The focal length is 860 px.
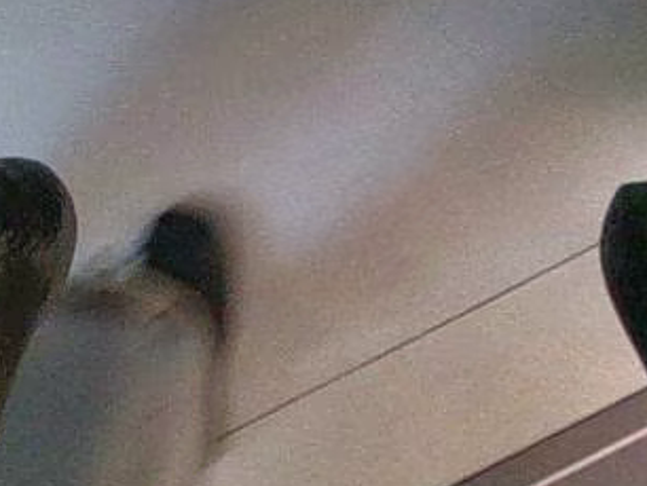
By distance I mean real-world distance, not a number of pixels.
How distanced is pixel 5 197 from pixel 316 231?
0.503 meters

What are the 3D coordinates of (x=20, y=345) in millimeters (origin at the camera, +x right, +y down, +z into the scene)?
(-32, 11, 91)

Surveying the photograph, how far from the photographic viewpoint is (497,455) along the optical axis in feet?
2.074

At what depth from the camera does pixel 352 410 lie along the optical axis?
62.1 cm

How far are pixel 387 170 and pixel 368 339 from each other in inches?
4.59

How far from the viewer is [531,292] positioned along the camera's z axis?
2.033ft

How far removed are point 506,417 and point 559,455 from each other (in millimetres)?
48

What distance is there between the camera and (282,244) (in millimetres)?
587

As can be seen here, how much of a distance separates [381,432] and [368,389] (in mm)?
31

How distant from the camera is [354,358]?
0.603 metres

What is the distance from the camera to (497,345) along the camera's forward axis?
2.045 ft

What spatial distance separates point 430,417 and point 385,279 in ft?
0.351

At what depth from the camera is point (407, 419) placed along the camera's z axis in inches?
24.71

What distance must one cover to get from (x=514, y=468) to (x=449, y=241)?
17.1 centimetres

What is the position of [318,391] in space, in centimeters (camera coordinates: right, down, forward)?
(-0.5, 10.2, 61.8)

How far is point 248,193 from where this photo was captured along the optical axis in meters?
0.579

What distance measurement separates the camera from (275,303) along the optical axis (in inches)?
23.41

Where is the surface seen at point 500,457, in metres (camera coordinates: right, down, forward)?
(0.121, 0.147, 0.632)
